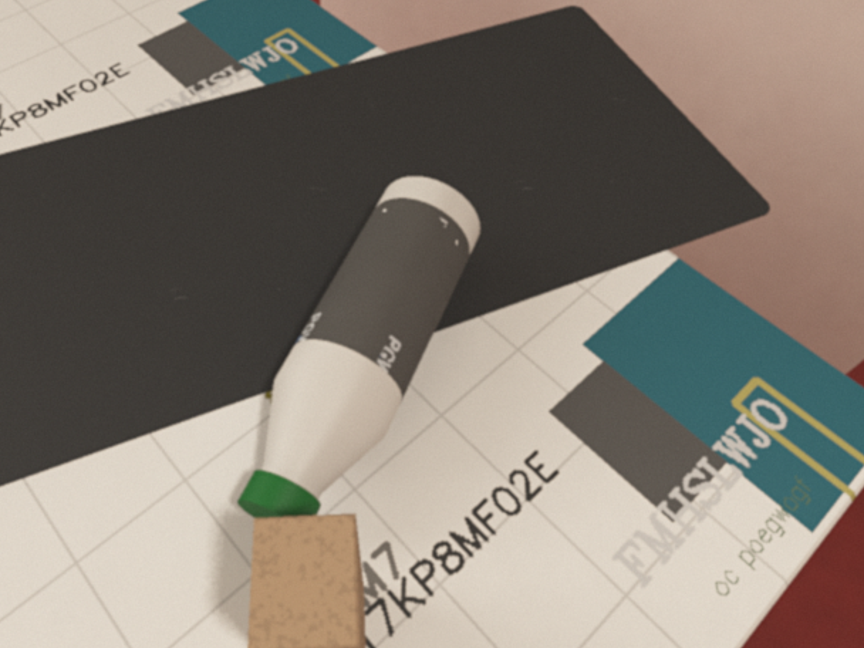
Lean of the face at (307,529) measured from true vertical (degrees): 90
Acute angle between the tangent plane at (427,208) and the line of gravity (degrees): 82
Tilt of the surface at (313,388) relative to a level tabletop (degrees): 23
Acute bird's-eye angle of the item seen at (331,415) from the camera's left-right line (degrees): 69
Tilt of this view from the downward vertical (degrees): 33
